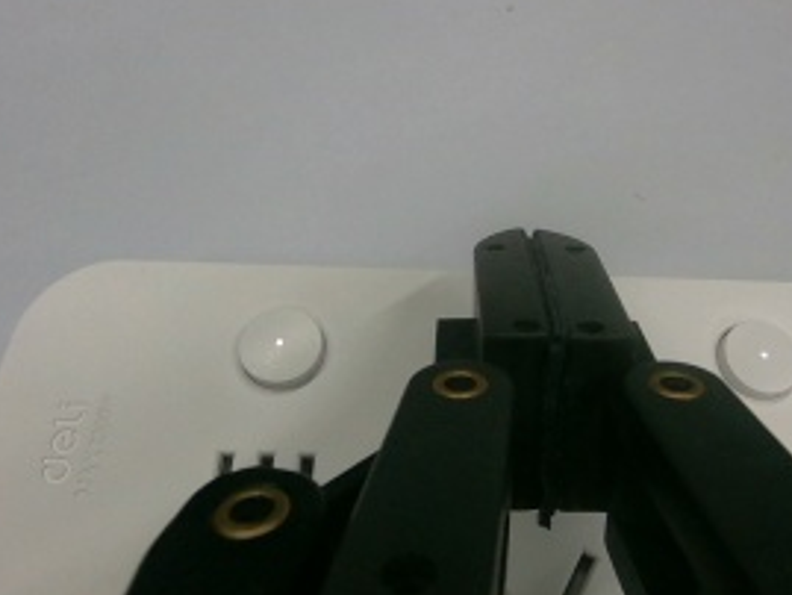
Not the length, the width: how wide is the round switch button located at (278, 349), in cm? Around 1.5 centimeters across.
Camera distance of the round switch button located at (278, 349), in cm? 10.8 centimeters.
